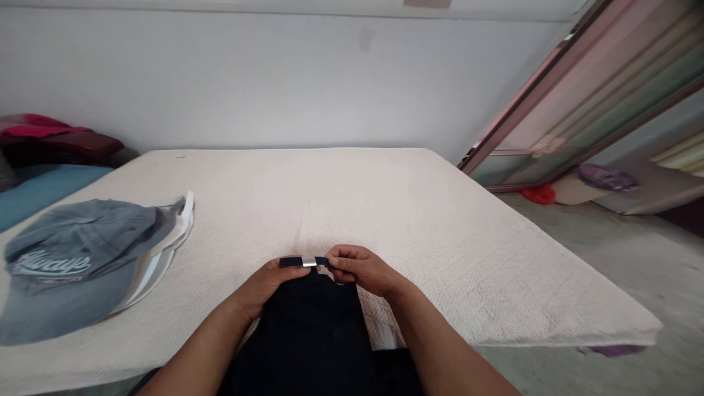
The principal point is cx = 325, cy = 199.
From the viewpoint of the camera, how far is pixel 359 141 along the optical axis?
86.6cm

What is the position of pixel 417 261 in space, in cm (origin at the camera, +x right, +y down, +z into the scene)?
(19.3, 17.5, 36.7)

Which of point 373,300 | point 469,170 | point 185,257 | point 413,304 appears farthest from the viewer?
point 469,170

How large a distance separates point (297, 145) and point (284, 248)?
0.660 meters

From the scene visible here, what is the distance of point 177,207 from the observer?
448mm

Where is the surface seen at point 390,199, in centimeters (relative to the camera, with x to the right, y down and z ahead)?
(19.2, 0.2, 52.3)

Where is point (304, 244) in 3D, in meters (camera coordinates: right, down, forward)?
(-0.050, 0.139, 0.394)

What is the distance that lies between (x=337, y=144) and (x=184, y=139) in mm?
671

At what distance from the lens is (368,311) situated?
0.957 feet

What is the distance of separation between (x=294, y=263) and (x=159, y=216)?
1.060ft

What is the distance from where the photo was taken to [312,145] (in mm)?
841

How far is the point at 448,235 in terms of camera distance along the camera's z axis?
424 millimetres

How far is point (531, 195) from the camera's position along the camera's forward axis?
4.018ft

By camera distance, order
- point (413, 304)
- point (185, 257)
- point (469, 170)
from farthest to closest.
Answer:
1. point (469, 170)
2. point (185, 257)
3. point (413, 304)

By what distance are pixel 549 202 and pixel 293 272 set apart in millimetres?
1861

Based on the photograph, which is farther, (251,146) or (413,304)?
(251,146)

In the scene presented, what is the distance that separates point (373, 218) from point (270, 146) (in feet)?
2.135

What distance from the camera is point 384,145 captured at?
900 mm

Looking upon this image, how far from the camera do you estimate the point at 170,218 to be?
1.225 feet

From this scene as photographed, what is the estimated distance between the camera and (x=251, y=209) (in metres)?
0.487

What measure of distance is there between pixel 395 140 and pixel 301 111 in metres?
0.495

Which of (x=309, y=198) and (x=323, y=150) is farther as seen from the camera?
(x=323, y=150)

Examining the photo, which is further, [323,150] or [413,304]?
[323,150]
